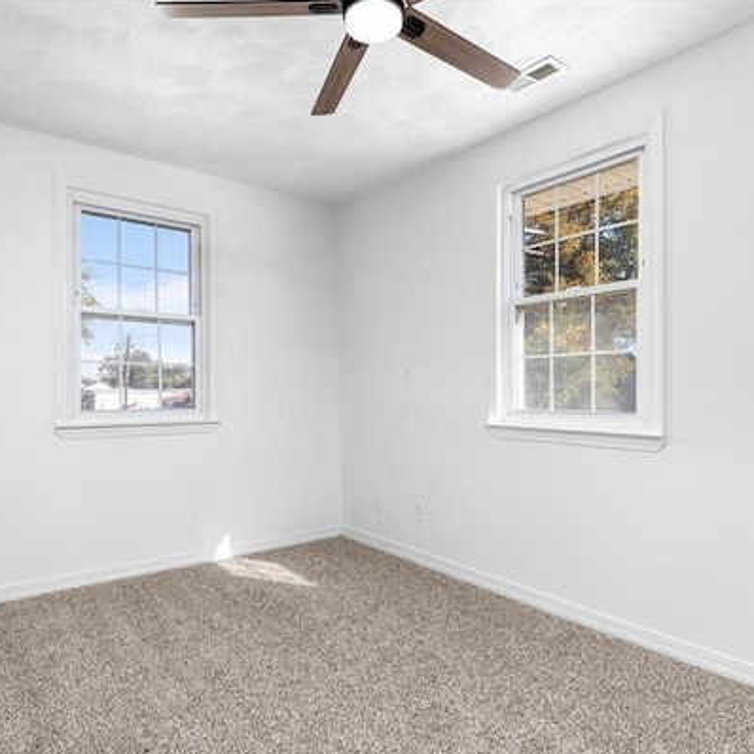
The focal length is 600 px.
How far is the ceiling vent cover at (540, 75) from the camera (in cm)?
268.9
